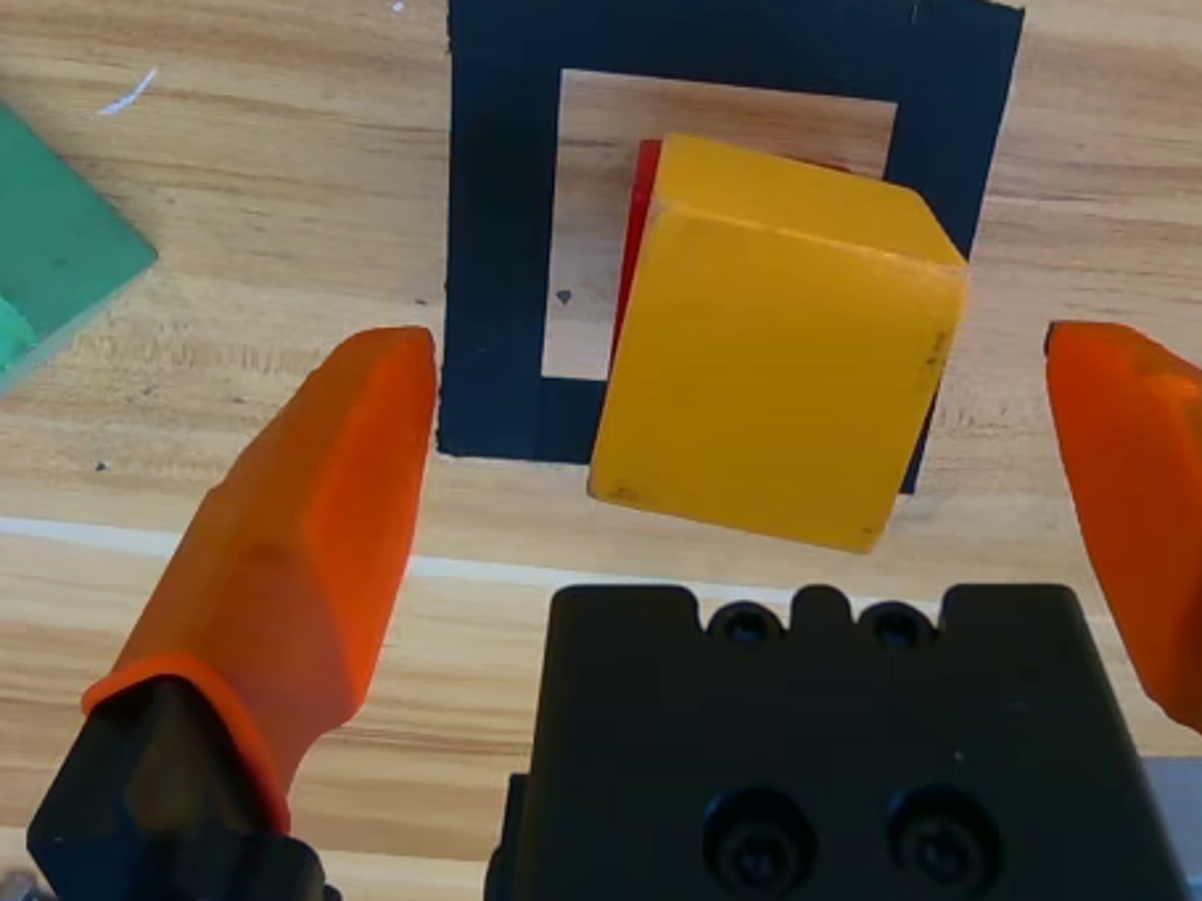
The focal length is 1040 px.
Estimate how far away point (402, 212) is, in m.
0.20
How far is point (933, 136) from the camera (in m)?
0.20
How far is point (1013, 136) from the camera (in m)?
0.20
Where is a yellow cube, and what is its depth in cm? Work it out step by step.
Position in the image: (799, 291)
Opposite edges: (627, 313), (936, 384)
Span in the image = √((936 − 627)² + (384 − 313)²) = 317 px
Physical span ≈ 3.8 cm
Depth = focal length × physical span / span in the image = 1040 × 3.8 / 317 = 12.5 cm
